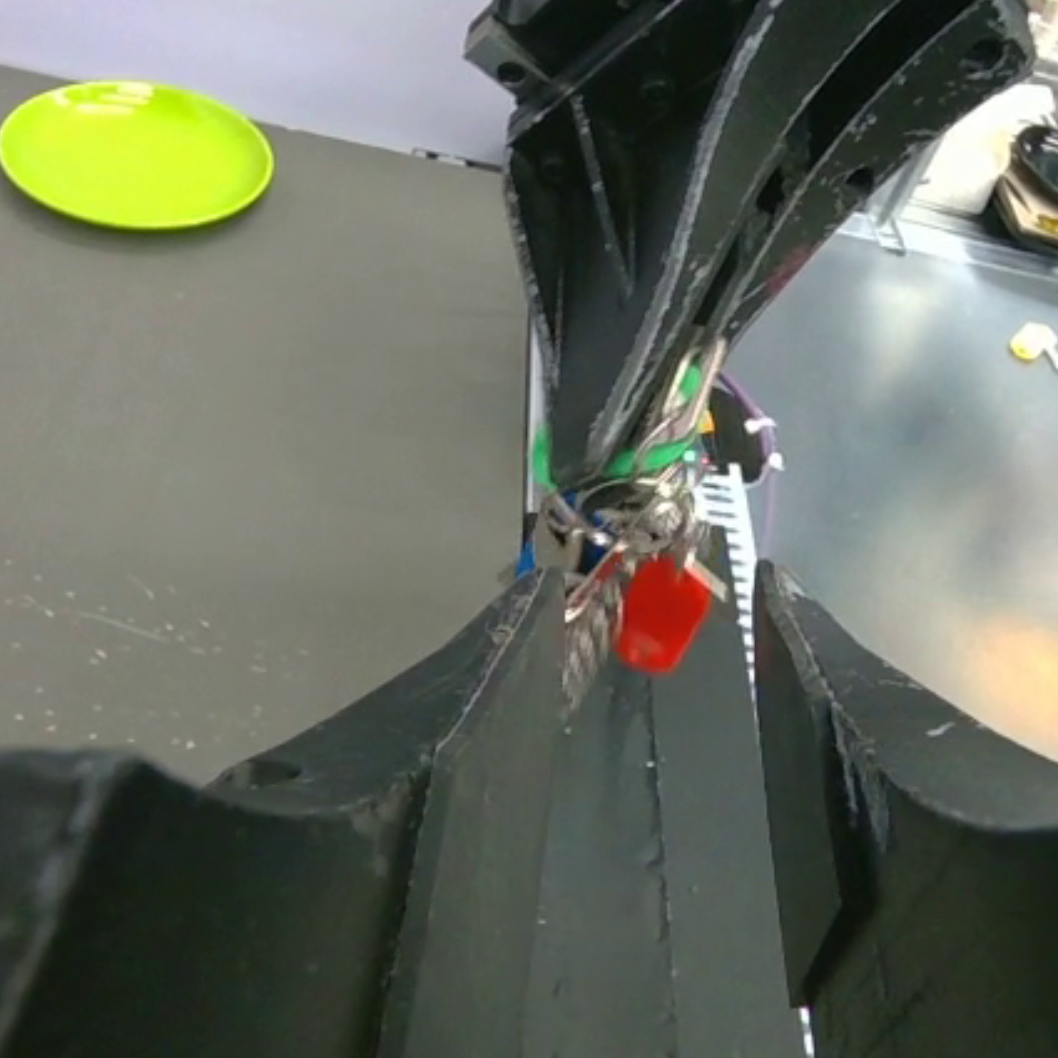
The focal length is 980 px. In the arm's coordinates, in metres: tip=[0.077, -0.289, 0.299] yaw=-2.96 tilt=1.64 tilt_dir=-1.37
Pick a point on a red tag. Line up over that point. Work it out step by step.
Red tag: at (663, 611)
Where the gripper would land: (453, 1047)
Error right in the picture ≈ 0.012 m
Error up in the picture ≈ 0.024 m
Picture right, in the arm's axes = (cos(yaw), sin(yaw)) = (cos(-2.96), sin(-2.96)) = (-0.984, -0.181)
Picture up, in the arm's axes = (-sin(yaw), cos(yaw)) = (0.181, -0.984)
Move = error right × picture right + error up × picture up = 0.012 × (-0.984, -0.181) + 0.024 × (0.181, -0.984) = (-0.007, -0.026) m
Goal = tip + move = (0.077, -0.289) + (-0.007, -0.026) = (0.070, -0.315) m
Distance to move = √((-0.007)² + (-0.026)²) = 0.027 m
Lined up before the move (within 0.02 m)? 0.027 ≥ 0.02, so no
